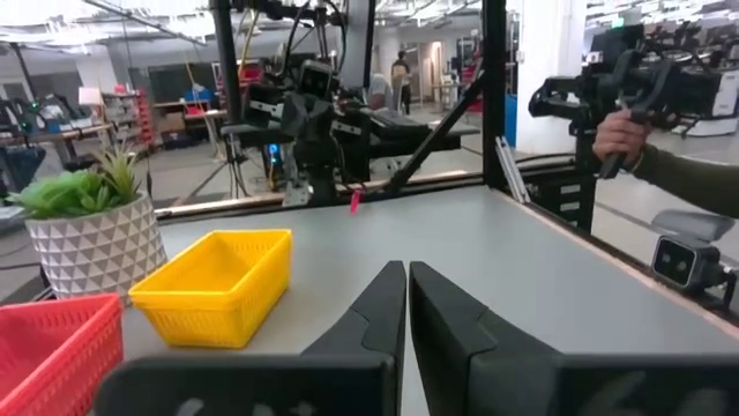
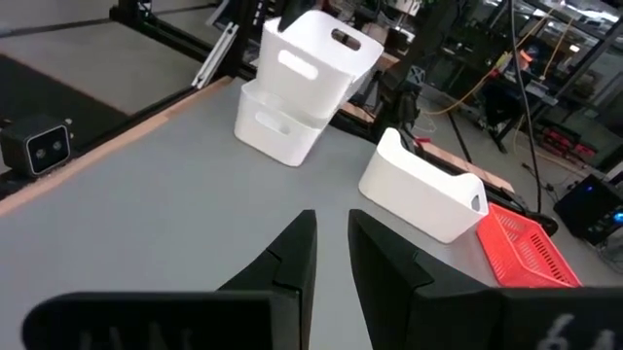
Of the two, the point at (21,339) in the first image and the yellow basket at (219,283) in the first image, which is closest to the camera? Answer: The point at (21,339) in the first image, it seems.
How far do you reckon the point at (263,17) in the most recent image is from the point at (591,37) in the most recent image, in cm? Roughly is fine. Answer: 485 centimetres
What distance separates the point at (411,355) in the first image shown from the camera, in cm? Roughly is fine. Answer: That's 31 centimetres.
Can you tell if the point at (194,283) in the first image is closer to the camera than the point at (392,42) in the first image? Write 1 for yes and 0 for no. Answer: 1
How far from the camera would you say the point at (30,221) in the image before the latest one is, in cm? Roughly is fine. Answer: Depth: 46 centimetres.
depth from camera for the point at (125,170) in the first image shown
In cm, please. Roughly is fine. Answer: The point at (125,170) in the first image shown sits about 50 centimetres away.
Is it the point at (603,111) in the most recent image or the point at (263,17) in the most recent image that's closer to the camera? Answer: The point at (263,17) in the most recent image, it seems.
